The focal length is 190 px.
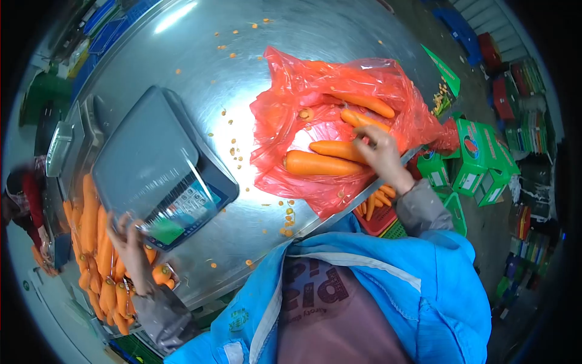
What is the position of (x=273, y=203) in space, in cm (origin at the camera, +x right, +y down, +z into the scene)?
(-2.8, 4.2, 46.4)

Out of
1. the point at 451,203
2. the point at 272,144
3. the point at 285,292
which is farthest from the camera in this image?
the point at 451,203

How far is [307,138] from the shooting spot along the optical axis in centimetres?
44.4

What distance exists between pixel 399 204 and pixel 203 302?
587mm

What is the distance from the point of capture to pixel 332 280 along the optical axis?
0.701 feet

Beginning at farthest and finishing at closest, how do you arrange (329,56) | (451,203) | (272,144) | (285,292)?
(451,203), (329,56), (272,144), (285,292)

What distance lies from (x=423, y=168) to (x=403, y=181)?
2.605 feet

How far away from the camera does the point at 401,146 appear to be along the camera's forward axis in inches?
15.53

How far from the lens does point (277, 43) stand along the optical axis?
0.415 metres

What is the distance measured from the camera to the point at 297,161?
396 millimetres

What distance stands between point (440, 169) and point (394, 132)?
0.703 meters

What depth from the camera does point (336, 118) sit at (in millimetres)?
432

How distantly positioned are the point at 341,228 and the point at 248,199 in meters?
0.288

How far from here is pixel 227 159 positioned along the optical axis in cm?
44.9

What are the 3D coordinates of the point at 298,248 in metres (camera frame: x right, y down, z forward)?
(0.023, 0.110, 0.315)

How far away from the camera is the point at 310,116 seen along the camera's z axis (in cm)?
43.1

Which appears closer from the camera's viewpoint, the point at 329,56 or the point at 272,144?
the point at 272,144

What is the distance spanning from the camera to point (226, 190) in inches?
16.28

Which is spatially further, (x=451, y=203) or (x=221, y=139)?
(x=451, y=203)

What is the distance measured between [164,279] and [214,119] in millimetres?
487

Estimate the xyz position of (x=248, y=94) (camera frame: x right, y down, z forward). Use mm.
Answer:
(-94, -236, 431)

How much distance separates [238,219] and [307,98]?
358 mm

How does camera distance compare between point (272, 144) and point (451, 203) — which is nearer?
point (272, 144)
